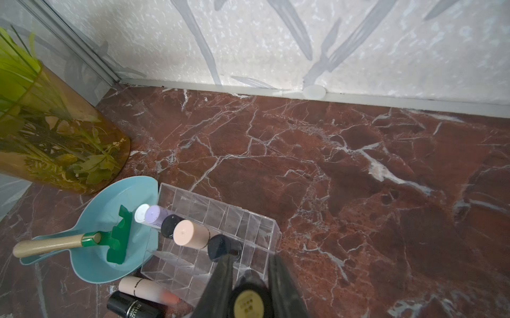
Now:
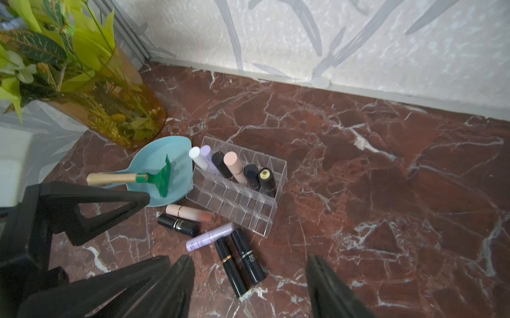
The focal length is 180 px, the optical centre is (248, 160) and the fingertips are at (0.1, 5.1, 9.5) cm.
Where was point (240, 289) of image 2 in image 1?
out of view
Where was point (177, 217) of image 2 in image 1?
[134, 297]
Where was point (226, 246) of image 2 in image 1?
out of view
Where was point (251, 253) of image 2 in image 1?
out of view
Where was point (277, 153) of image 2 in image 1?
[266, 191]
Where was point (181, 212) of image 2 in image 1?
[139, 291]
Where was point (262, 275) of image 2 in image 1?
out of view
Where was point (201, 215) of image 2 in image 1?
[164, 294]
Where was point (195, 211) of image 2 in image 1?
[156, 289]
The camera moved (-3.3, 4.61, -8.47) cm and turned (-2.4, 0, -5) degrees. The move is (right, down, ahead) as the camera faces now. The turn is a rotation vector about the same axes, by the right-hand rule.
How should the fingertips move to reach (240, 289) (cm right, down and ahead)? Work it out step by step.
In image 1: out of view, so can't triangulate
Depth by eye ≈ 24.8 cm
Right of the camera ≈ -1.1 cm
Down from the camera ≈ 16.7 cm
From the fingertips = (right, down, depth) − fingertips = (-1.1, 16.7, 24.8) − (0.1, 5.1, 9.5) = (-1.2, 11.6, 15.3) cm
Between the fingers? no
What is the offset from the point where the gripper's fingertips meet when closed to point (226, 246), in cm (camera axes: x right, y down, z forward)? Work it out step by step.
In image 1: out of view, so can't triangulate
Depth by eye ≈ 27.9 cm
Right of the camera ≈ -3.4 cm
Down from the camera ≈ 12.5 cm
From the fingertips = (right, down, depth) − fingertips = (-3.4, 12.5, 27.9) − (0.1, 5.1, 9.5) = (-3.5, 7.4, 18.4) cm
Between the fingers? no
